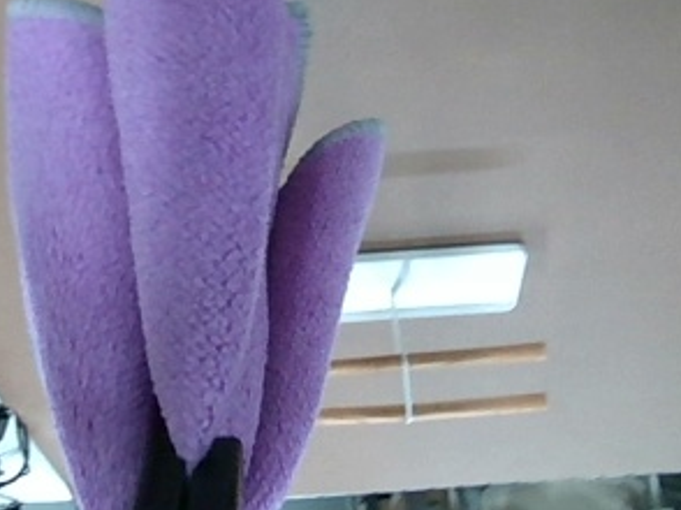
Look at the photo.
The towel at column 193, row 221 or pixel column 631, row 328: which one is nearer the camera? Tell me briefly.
the towel at column 193, row 221
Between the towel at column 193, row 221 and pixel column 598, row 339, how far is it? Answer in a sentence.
They're about 79.0 cm apart.
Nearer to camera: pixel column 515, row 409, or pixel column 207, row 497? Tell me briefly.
Going with pixel column 207, row 497.
